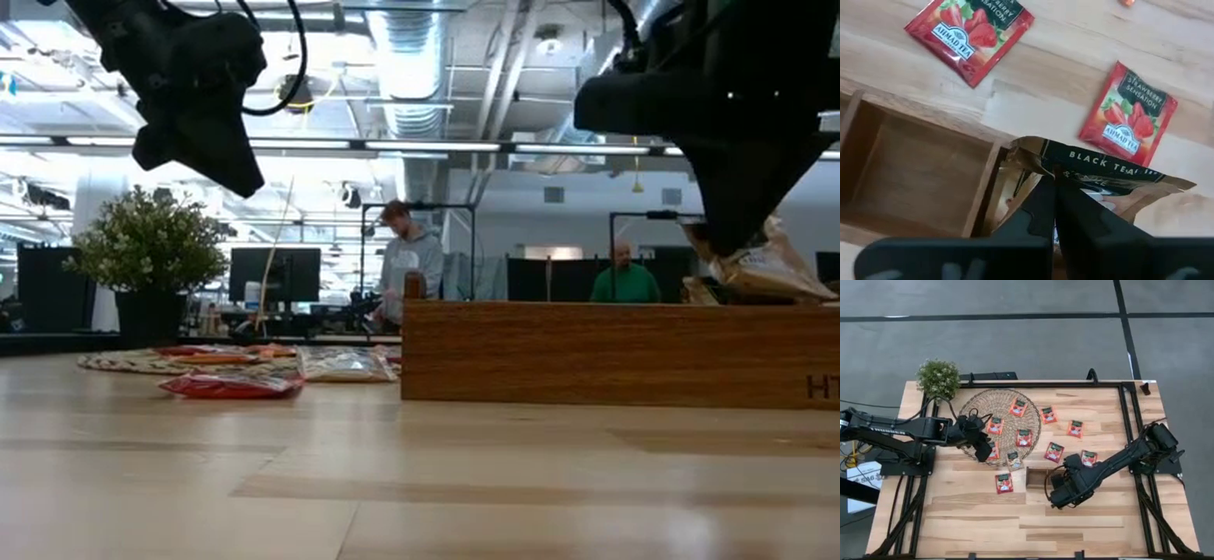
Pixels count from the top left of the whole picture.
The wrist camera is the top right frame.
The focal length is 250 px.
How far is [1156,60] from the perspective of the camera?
0.220m

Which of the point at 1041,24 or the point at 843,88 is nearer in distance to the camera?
the point at 843,88

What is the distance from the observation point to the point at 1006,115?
194 mm

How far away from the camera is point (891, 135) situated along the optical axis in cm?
17.1

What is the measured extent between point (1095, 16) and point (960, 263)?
0.747ft

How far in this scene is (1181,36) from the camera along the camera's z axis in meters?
0.227

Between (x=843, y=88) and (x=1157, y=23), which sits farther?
(x=1157, y=23)

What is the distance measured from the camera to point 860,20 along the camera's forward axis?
18.3 centimetres

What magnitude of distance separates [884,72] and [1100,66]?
0.167 meters

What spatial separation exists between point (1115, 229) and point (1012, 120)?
0.464 ft

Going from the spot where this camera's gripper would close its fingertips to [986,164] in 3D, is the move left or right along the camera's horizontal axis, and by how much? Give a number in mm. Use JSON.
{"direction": "left", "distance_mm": 34}

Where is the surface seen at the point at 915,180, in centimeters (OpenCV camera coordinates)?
(-7.5, 2.7, 17.2)

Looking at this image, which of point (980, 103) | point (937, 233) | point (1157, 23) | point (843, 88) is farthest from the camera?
point (1157, 23)

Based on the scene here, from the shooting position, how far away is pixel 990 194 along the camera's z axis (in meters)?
0.142

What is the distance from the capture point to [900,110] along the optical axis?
13.7cm

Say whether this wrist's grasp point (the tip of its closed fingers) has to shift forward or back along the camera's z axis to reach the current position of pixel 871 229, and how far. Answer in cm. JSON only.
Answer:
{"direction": "forward", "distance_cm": 2.1}

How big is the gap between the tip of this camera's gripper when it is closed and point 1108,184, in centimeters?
2.5

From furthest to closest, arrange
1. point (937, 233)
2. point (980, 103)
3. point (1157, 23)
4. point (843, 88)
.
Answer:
point (1157, 23) → point (980, 103) → point (937, 233) → point (843, 88)

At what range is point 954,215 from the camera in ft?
0.570

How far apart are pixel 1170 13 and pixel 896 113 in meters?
0.242

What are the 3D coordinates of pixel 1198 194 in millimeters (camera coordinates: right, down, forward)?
(147, 46, 213)

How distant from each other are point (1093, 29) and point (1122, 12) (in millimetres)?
33

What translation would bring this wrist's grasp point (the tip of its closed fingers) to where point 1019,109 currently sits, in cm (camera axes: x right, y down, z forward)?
(-1.8, -4.2, 8.7)

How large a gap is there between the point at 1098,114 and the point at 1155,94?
56 millimetres

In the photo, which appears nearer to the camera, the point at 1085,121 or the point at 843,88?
the point at 843,88

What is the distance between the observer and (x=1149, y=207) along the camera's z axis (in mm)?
205

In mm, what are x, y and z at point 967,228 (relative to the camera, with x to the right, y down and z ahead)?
(-32, 47, 135)
